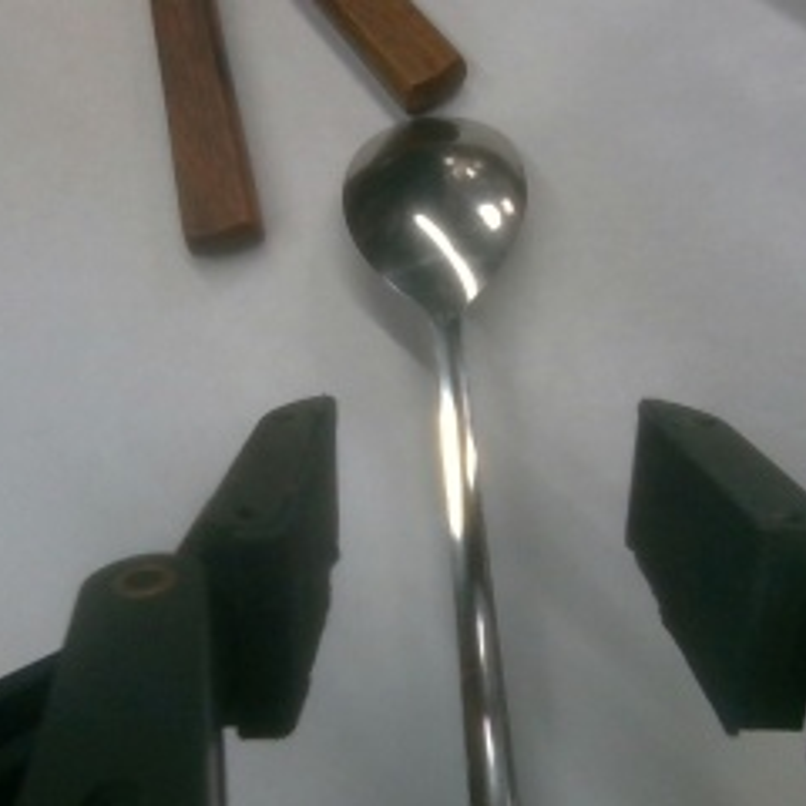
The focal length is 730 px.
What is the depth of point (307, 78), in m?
0.165
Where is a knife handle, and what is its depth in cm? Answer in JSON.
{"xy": [219, 206], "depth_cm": 14.8}
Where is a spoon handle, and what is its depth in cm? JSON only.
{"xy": [475, 619], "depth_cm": 13.7}
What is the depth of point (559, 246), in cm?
15.2
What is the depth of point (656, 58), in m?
0.159
